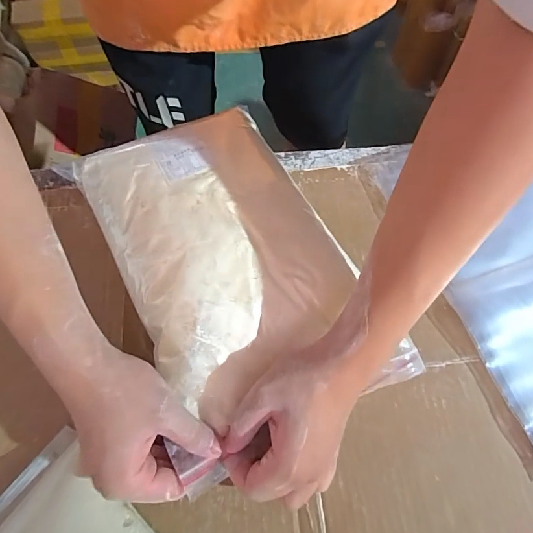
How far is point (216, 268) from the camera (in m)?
0.307
